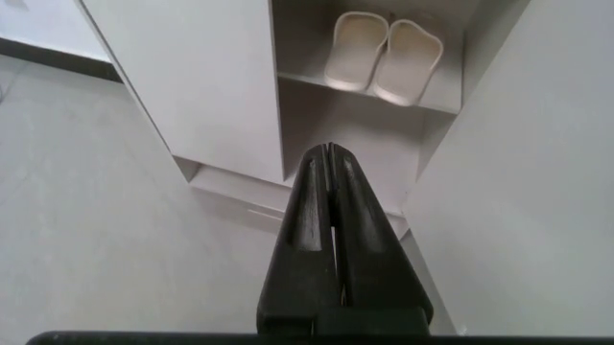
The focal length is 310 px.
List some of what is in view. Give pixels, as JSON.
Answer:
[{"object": "white slippers", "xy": [404, 63]}]

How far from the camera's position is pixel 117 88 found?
0.93 metres
